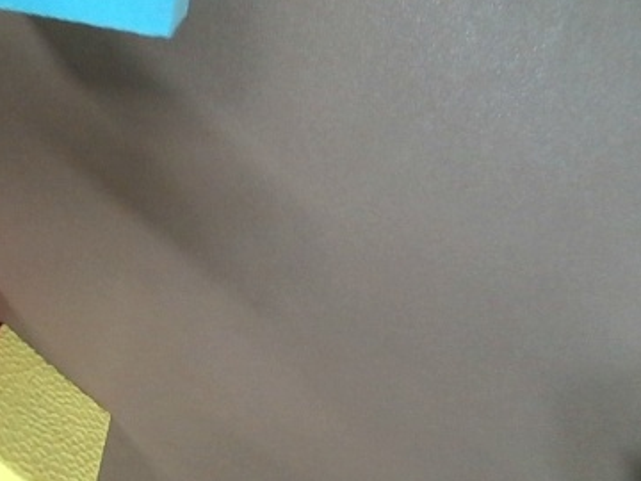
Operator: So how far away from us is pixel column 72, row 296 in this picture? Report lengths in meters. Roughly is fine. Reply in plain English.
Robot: The distance between the lens and pixel column 72, row 296 is 0.25 meters.
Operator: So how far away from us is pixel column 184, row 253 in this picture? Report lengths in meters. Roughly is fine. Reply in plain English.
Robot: The distance between the lens and pixel column 184, row 253 is 0.25 meters.
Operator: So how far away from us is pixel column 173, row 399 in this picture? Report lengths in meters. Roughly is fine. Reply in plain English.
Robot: The distance between the lens and pixel column 173, row 399 is 0.28 meters.
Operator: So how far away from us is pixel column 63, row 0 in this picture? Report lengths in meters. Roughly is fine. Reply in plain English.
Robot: The distance between the lens and pixel column 63, row 0 is 0.16 meters.
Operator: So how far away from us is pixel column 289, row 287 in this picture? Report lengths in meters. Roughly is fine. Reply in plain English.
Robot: The distance between the lens and pixel column 289, row 287 is 0.26 meters.
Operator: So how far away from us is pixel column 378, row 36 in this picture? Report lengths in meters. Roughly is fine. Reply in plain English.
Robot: The distance between the lens and pixel column 378, row 36 is 0.23 meters.
